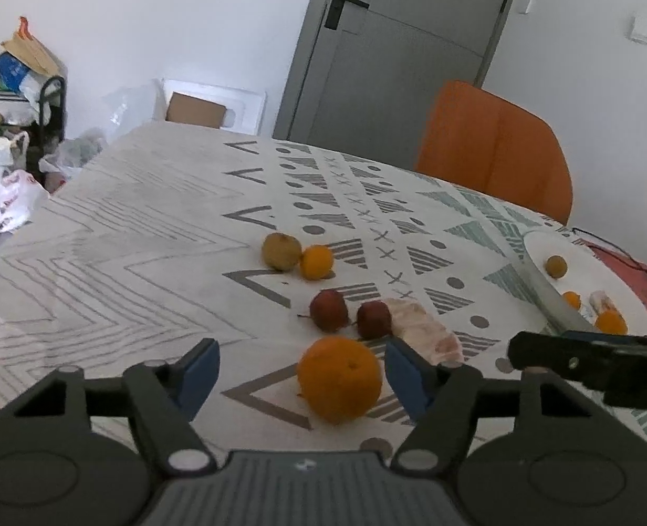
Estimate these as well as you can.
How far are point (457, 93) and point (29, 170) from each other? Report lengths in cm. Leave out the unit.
162.6
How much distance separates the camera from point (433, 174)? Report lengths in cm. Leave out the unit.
75.5
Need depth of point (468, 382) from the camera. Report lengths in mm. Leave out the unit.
92
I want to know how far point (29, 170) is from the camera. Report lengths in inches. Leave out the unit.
50.5
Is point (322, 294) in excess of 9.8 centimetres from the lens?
Yes
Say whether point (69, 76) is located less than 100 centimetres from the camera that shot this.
No
